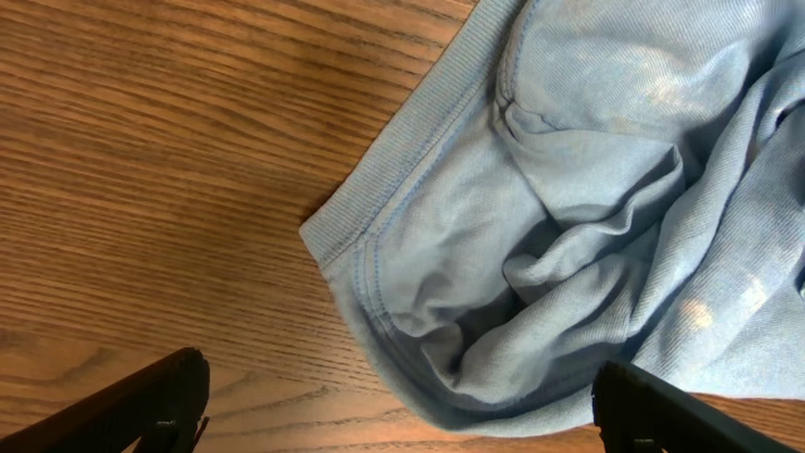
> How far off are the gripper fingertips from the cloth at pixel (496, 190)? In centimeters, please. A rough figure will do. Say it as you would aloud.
Eight centimetres.
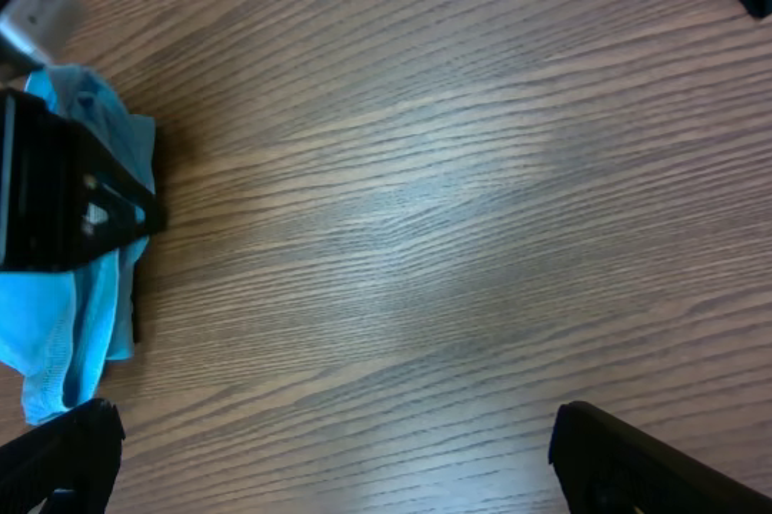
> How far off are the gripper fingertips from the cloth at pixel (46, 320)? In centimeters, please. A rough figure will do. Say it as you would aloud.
Twenty-seven centimetres.
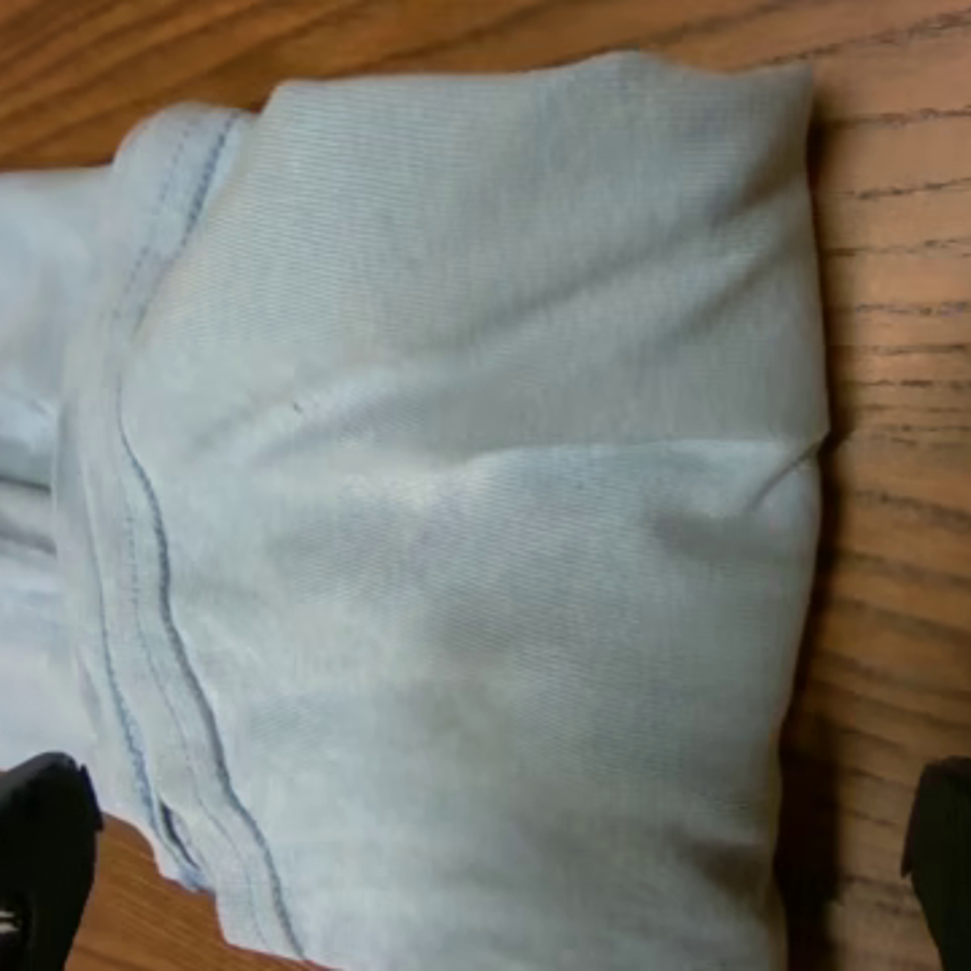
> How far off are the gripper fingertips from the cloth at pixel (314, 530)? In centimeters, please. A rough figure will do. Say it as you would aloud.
Seven centimetres.
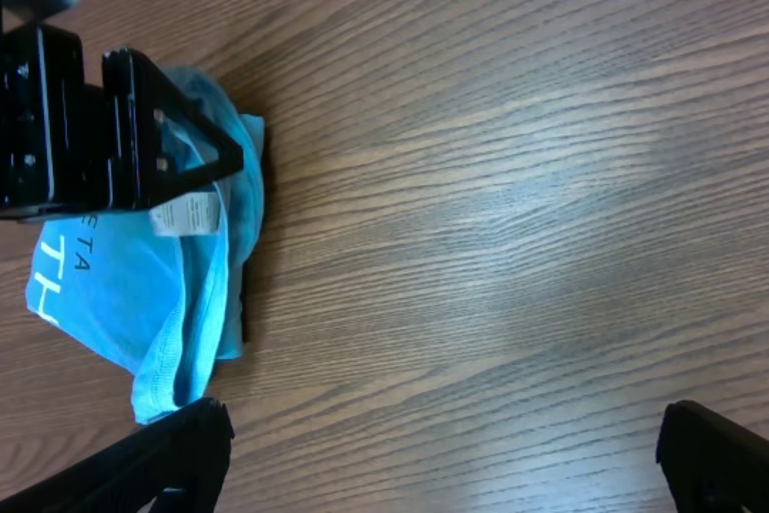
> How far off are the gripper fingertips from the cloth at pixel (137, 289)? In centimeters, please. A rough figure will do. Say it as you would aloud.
Thirty centimetres.
